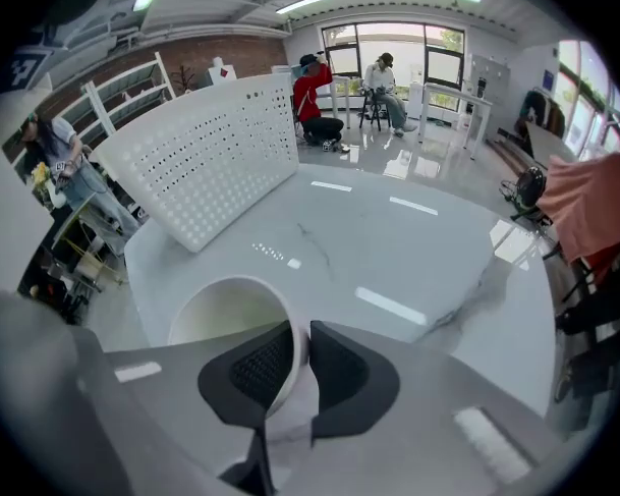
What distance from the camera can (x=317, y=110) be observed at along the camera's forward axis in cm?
145.1

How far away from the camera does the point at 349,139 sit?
176.1cm

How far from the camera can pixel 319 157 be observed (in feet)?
4.795

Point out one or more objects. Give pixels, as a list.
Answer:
- windows (344, 61)
- white marble table (408, 246)
- white cup (227, 306)
- white basket (206, 165)

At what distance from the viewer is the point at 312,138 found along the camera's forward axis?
5.227 ft

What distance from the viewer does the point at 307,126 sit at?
1486 millimetres

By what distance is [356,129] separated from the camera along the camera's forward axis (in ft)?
6.645

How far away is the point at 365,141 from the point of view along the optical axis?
5.498ft

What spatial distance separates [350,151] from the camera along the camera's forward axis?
1.492 m
